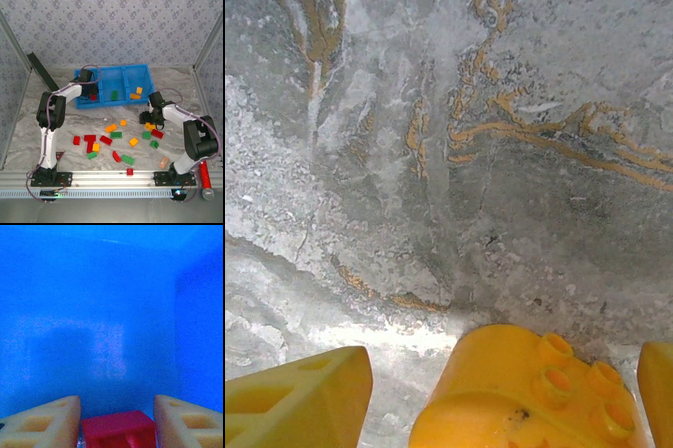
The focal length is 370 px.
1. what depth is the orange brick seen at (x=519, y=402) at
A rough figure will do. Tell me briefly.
Approximately 8 centimeters.
